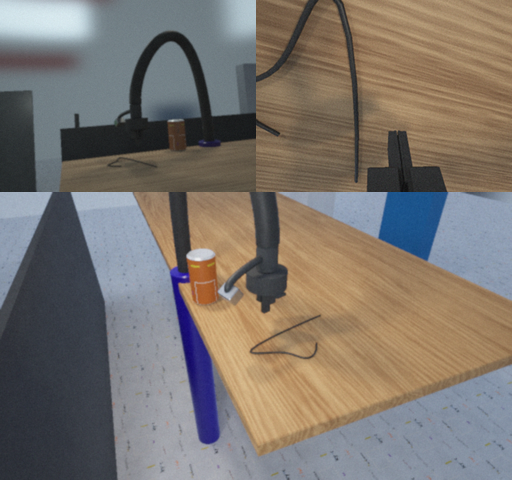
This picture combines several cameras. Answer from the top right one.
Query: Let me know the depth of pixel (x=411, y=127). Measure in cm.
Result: Roughly 17.6 centimeters
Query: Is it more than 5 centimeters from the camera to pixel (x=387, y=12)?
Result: Yep
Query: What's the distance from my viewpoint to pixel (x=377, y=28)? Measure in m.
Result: Roughly 0.116 meters
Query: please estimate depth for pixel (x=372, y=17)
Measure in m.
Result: Roughly 0.112 meters
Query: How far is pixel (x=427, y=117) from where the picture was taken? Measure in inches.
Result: Roughly 6.6 inches
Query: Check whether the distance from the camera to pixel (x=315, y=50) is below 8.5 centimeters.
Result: Nope
